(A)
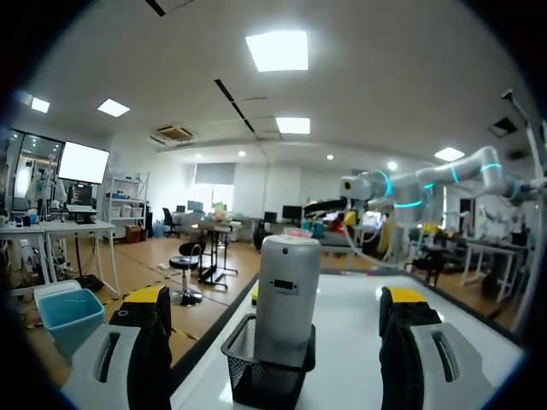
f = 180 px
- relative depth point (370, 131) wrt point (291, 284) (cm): 275
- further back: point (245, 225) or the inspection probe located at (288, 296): point (245, 225)
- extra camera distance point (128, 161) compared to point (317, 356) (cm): 305
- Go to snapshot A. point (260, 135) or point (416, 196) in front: point (416, 196)
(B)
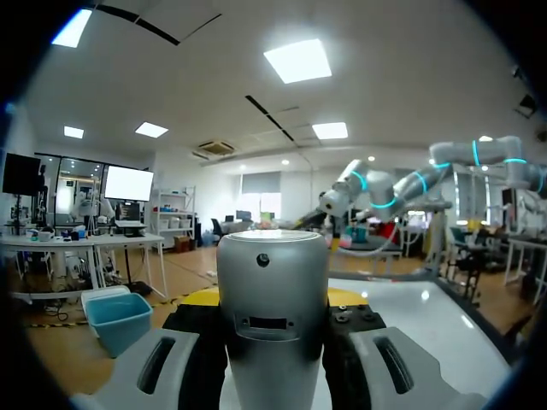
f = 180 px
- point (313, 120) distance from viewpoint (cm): 281
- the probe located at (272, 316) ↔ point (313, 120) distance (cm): 324
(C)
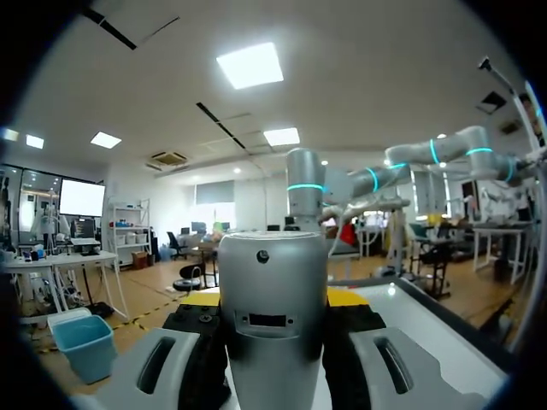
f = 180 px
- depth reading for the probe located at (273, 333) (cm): 6
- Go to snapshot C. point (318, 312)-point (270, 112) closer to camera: point (318, 312)
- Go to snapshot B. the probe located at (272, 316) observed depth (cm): 7
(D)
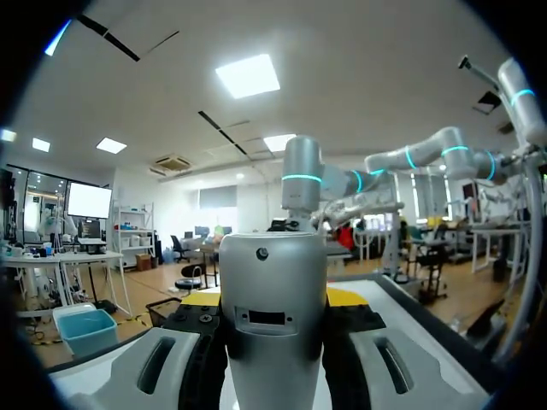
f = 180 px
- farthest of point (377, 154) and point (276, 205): point (276, 205)
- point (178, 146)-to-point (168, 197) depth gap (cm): 182
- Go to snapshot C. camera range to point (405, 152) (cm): 58
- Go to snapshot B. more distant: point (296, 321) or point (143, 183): point (143, 183)
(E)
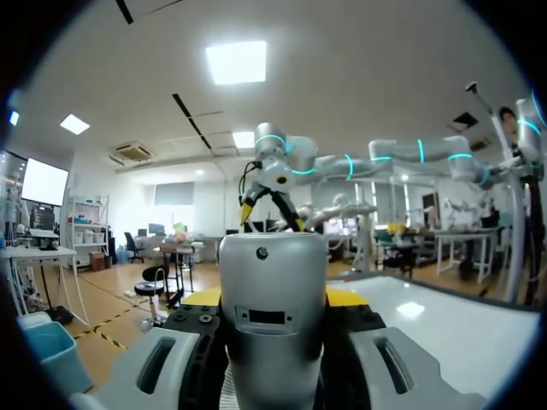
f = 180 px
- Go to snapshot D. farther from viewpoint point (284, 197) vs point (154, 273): point (154, 273)
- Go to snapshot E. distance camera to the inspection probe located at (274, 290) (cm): 7
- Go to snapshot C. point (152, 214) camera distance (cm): 421
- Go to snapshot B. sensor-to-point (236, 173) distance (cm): 570
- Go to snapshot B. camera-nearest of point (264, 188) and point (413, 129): point (413, 129)
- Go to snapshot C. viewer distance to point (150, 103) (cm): 163
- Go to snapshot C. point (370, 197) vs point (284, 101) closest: point (370, 197)
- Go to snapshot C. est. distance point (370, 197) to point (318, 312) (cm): 156
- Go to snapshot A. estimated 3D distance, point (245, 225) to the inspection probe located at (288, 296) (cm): 509
